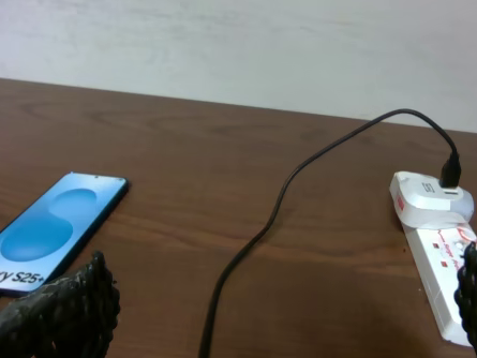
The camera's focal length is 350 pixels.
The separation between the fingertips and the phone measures 287 mm.
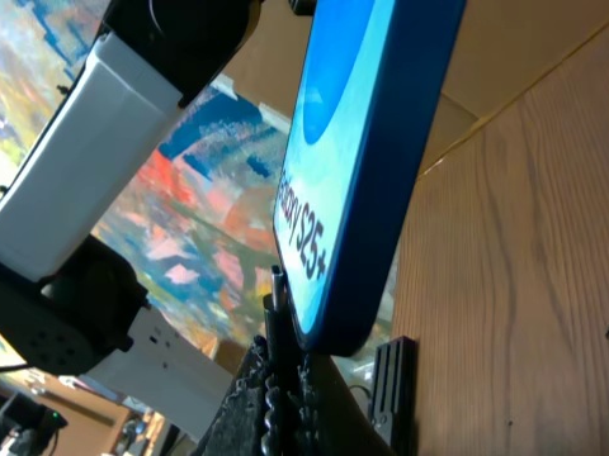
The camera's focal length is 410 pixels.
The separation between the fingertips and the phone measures 75 mm.
